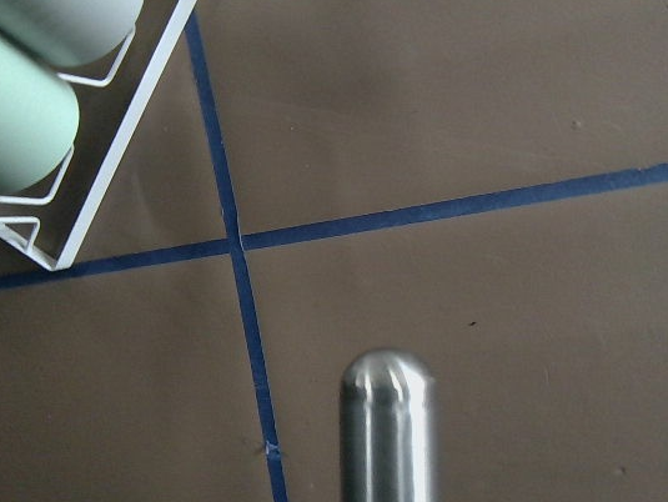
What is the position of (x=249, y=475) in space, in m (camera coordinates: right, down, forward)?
(-0.056, 0.147, 0.379)

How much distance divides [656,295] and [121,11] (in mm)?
305

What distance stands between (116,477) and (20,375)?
10.0 cm

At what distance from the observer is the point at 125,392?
39.6 centimetres

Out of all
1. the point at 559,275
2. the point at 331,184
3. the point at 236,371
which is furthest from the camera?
the point at 236,371

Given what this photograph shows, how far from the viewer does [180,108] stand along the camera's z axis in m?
0.366

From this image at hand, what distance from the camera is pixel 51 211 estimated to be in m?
0.394

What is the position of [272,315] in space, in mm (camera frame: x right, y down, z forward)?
(-38, 40, 364)

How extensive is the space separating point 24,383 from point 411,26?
1.161 ft

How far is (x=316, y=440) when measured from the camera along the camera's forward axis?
14.36 inches

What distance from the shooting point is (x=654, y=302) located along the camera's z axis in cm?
30.9

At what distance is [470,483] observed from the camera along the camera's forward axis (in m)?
0.343

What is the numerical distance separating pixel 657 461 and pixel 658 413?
1.08 inches

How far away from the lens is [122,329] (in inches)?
15.43

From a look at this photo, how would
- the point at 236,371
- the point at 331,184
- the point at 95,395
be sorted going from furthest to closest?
1. the point at 95,395
2. the point at 236,371
3. the point at 331,184

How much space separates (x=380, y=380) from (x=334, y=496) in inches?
10.65

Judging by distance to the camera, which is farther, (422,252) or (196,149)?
(196,149)

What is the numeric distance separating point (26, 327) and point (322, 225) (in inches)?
8.92

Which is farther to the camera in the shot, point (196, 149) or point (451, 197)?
point (196, 149)

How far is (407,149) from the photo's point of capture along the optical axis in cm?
33.5

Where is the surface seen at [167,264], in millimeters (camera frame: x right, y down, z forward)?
(-107, 9, 379)

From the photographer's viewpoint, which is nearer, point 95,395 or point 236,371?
point 236,371

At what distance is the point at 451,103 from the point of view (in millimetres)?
326
